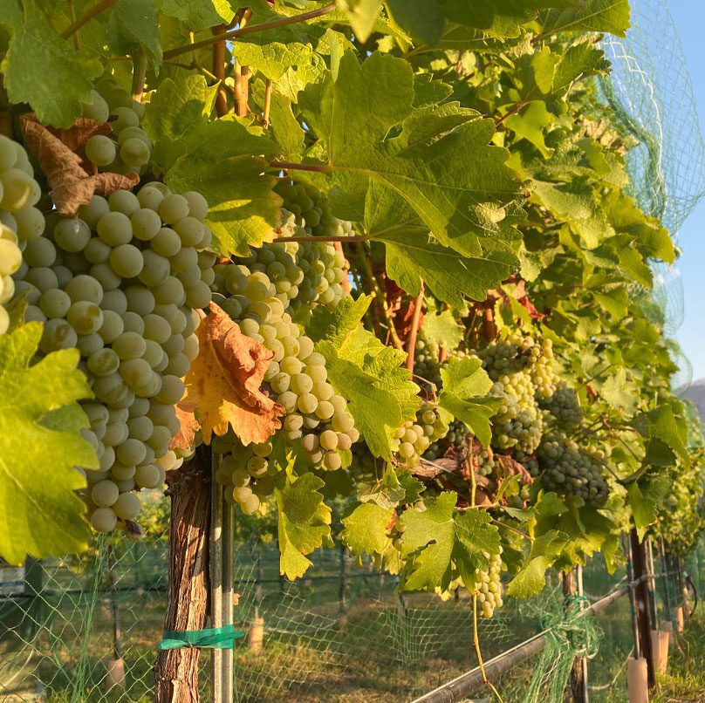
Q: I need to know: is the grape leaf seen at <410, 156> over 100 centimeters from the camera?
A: Nope.
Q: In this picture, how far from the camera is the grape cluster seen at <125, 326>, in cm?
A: About 52.6 centimeters from the camera.
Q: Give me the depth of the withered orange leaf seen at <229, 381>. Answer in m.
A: The camera is 0.635 meters from the withered orange leaf seen at <229, 381>.
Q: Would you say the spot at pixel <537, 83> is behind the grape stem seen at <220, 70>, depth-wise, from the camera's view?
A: Yep.
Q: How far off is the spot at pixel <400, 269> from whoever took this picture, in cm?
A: About 72.9 centimeters.
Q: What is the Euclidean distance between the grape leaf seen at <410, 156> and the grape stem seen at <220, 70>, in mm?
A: That's roughly 179 millimeters.
